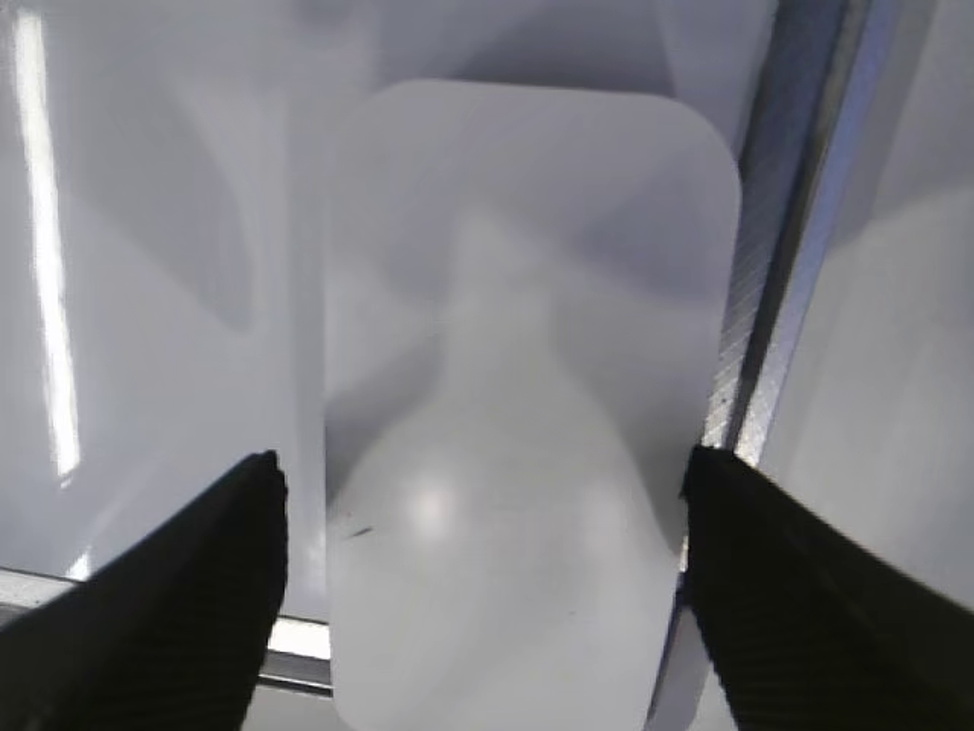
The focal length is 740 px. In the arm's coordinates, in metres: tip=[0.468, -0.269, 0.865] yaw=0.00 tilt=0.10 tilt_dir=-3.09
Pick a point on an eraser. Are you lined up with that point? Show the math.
Eraser: pixel (525, 413)
Spot straight below the gripper: (487, 464)
Offset right in the image ≈ 0.006 m
Offset up in the image ≈ 0.010 m
Image right, in the arm's axes = (cos(yaw), sin(yaw)) = (cos(0.00), sin(0.00)) = (1.000, 0.000)
Image up, in the arm's axes = (-sin(yaw), cos(yaw)) = (0.000, 1.000)
Move = offset right · image right + offset up · image up = 0.006 · (1.000, 0.000) + 0.010 · (0.000, 1.000) = (0.006, 0.010) m
Target = tip + move = (0.468, -0.269) + (0.006, 0.010) = (0.474, -0.259) m
Distance to move = √(0.006² + 0.010²) = 0.012 m
Lined up (within 0.02 m)? 0.012 < 0.02, so yes
